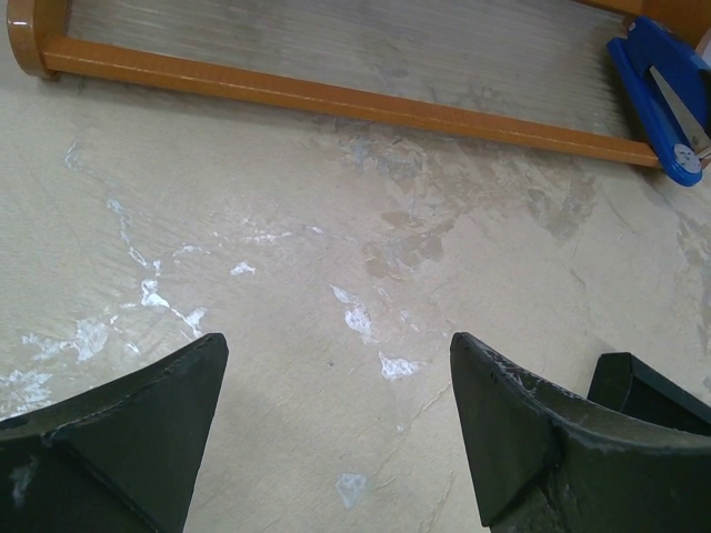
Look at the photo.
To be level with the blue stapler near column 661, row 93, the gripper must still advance 265 mm.
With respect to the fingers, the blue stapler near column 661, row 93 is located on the right.
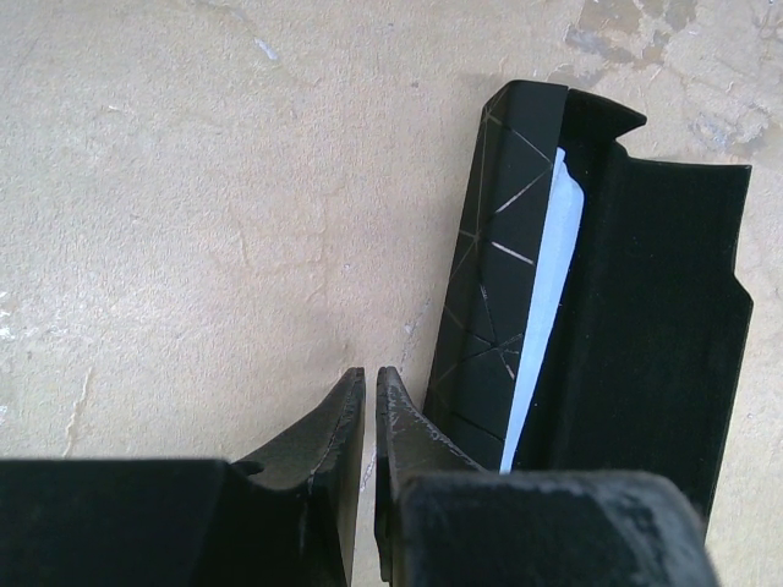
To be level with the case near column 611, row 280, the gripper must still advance 48 mm.
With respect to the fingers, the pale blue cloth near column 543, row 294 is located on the right.
